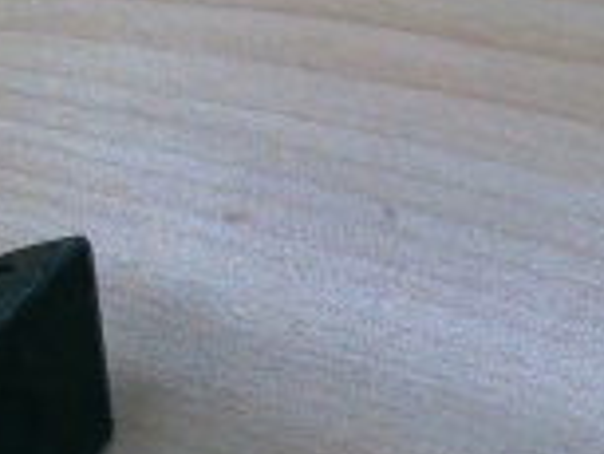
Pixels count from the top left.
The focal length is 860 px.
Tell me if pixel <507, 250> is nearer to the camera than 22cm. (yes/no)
yes

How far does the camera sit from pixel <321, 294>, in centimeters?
about 11.2cm

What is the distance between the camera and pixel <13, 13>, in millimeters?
about 137mm

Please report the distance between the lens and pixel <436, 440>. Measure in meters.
about 0.102m

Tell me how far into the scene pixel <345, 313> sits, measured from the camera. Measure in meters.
about 0.110m

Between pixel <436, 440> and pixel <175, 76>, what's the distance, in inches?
about 2.6in

